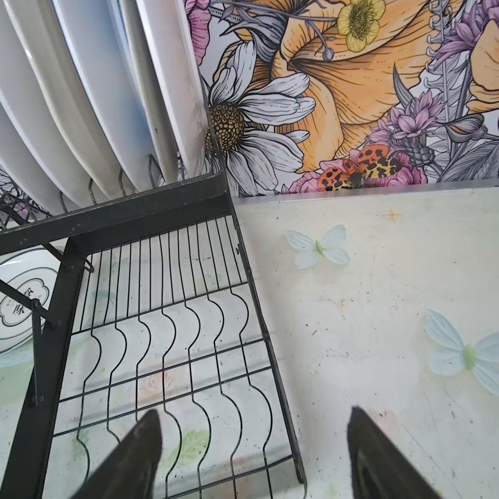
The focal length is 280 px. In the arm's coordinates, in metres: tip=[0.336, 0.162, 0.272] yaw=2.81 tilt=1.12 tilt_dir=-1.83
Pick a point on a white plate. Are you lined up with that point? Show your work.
White plate: at (35, 23)
Going straight down, the gripper lands at: (285, 470)
Error right in the image ≈ -0.104 m
Error up in the image ≈ 0.169 m
Image right, in the arm's axes = (cos(yaw), sin(yaw)) = (cos(2.81), sin(2.81)) = (-0.946, 0.326)
Image up, in the arm's axes = (-sin(yaw), cos(yaw)) = (-0.326, -0.946)
Move = error right × image right + error up × image up = -0.104 × (-0.946, 0.326) + 0.169 × (-0.326, -0.946) = (0.043, -0.194) m
New position = tip + move = (0.336, 0.162) + (0.043, -0.194) = (0.379, -0.032) m
Length of the move = √(0.043² + (-0.194)²) = 0.199 m
Lined up (within 0.02 m)? 0.199 ≥ 0.02, so no
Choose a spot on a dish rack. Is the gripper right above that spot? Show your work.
Dish rack: at (149, 331)
Going straight down, the gripper lands at: (285, 470)
Error right in the image ≈ -0.186 m
Error up in the image ≈ 0.158 m
Image right, in the arm's axes = (cos(yaw), sin(yaw)) = (cos(2.81), sin(2.81)) = (-0.946, 0.326)
Image up, in the arm's axes = (-sin(yaw), cos(yaw)) = (-0.326, -0.946)
Move = error right × image right + error up × image up = -0.186 × (-0.946, 0.326) + 0.158 × (-0.326, -0.946) = (0.124, -0.210) m
New position = tip + move = (0.336, 0.162) + (0.124, -0.210) = (0.460, -0.048) m
Length of the move = √(0.124² + (-0.210)²) = 0.244 m
Lined up (within 0.02 m)? 0.244 ≥ 0.02, so no
